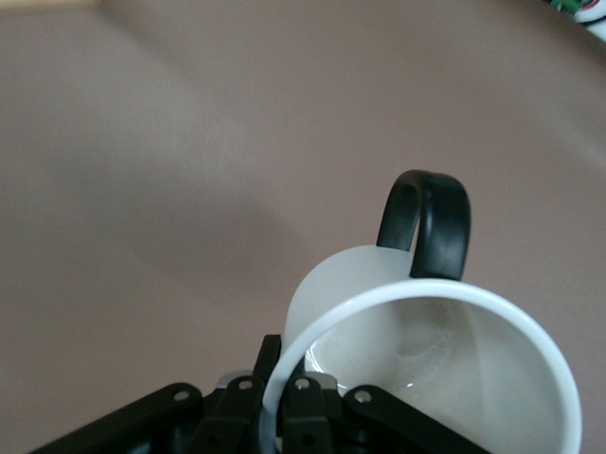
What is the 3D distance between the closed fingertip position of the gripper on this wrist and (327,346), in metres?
0.031

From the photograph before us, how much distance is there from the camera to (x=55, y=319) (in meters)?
0.402

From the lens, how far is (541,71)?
1.299 ft

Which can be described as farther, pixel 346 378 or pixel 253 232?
pixel 253 232

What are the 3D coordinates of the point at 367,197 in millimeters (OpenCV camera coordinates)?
(67, -36, 396)

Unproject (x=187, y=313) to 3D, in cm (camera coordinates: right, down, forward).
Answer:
(-12.9, 9.0, 39.7)

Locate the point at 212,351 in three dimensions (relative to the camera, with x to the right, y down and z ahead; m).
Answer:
(-0.101, 0.130, 0.394)

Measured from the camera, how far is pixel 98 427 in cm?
9.6

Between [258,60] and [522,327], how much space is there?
39.2cm

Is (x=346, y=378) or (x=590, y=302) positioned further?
(x=590, y=302)

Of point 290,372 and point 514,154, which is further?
point 514,154

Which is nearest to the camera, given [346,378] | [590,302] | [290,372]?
[290,372]

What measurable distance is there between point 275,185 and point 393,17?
230 mm

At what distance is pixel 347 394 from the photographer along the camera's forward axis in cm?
11.3

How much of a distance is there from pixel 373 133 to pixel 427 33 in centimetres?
12.9

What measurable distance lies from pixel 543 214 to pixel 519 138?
0.085 meters

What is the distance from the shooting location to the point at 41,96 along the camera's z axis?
41.7 centimetres

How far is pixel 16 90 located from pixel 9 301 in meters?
0.240

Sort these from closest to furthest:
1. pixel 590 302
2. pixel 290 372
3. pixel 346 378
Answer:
pixel 290 372
pixel 346 378
pixel 590 302

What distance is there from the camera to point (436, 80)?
400 mm

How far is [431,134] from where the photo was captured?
1.303ft

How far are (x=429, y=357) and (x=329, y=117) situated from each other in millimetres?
296

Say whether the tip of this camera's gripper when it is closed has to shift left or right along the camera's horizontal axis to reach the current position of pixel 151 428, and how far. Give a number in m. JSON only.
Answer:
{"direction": "left", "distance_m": 0.031}

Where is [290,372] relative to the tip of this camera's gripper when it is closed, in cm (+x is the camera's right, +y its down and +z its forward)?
(0.5, -1.8, -5.0)

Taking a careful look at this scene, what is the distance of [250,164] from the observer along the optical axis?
0.403m

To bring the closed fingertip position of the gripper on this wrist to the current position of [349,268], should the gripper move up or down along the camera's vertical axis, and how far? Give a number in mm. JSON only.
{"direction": "up", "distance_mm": 49}

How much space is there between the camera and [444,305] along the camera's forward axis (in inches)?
6.53
